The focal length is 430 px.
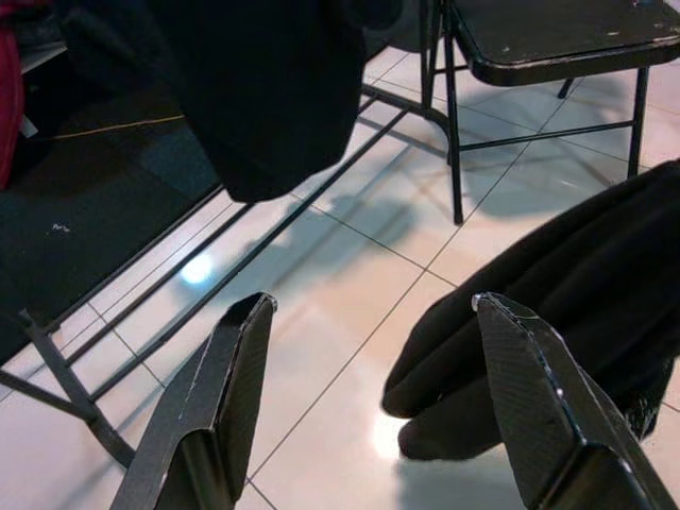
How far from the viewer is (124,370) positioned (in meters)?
0.87

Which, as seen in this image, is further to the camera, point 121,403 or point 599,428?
point 121,403

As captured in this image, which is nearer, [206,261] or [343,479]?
[343,479]

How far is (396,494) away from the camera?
0.69 metres

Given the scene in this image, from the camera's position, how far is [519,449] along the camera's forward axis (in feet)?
0.27

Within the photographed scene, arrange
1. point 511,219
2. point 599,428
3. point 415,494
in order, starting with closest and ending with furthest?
point 599,428 → point 415,494 → point 511,219

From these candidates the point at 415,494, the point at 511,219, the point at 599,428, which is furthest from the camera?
the point at 511,219

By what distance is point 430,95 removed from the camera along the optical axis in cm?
95.5

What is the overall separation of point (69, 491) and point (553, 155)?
1242mm

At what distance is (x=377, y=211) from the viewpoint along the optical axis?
1.04 metres

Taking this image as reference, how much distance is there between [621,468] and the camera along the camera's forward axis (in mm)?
62

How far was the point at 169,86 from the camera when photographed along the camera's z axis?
568 millimetres

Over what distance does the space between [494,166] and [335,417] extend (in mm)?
710

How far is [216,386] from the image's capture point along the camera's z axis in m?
0.07

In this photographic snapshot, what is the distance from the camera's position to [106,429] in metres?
0.76

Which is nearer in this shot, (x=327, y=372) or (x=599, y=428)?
(x=599, y=428)

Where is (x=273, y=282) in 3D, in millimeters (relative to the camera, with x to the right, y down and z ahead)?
(-152, 63, 956)

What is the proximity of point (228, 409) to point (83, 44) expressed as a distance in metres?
0.60

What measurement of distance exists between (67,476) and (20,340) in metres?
0.34

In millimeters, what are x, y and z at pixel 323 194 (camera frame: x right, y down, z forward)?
(-47, -149, 1094)

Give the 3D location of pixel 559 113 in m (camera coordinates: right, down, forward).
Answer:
(0.584, -0.378, 1.146)

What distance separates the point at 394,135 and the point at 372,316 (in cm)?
55.2

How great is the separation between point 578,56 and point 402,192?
1.537ft
